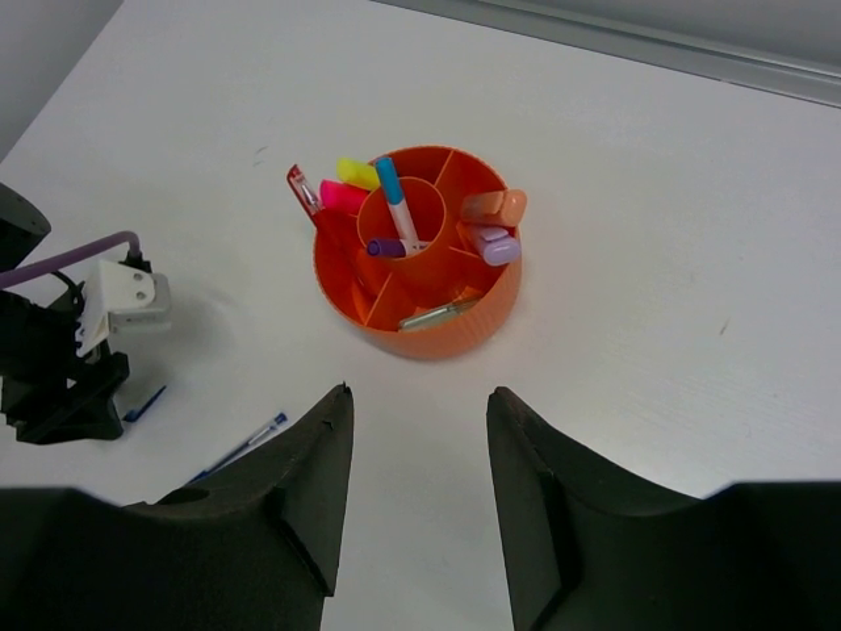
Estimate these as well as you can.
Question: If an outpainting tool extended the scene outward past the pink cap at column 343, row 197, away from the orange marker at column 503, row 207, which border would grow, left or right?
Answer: left

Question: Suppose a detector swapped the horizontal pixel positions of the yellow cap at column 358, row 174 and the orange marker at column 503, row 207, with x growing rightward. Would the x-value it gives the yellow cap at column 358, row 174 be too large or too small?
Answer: too large

